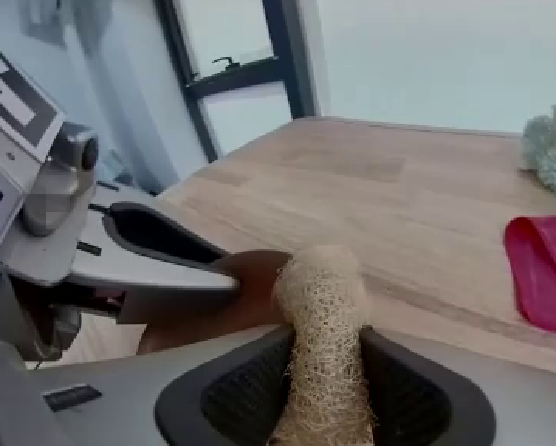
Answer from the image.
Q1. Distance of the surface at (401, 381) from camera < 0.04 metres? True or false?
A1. false

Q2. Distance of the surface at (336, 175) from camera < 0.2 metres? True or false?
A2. false

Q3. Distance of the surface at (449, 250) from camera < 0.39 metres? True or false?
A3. true

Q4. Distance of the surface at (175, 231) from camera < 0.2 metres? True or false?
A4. true

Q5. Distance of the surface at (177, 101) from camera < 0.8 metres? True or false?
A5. false

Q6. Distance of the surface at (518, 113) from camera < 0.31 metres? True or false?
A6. false

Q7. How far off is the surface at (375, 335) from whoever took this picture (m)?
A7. about 0.094 metres

